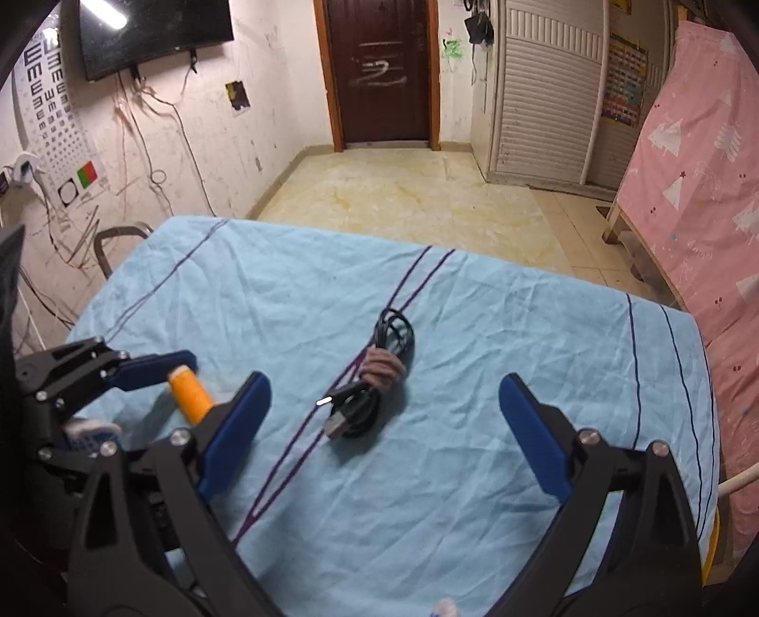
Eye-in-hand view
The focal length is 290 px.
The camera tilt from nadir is 38 degrees.
